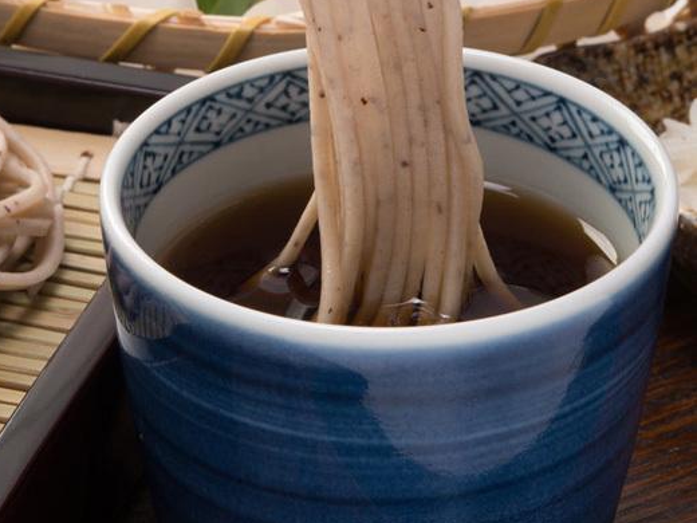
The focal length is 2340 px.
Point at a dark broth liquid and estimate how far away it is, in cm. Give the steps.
Position in the image: (292, 291)
Opposite edges: (160, 259), (610, 251)
Span in the image = √((610 - 160)² + (259 - 251)²) = 450 px
True span ≈ 7.0 cm
Depth = focal length × true span / span in the image = 2340 × 7.0 / 450 = 36.4 cm
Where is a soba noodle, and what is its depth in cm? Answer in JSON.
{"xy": [389, 111], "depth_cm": 34.0}
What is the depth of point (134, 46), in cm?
45.4
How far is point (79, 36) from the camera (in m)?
0.46
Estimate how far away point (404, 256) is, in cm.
34.8
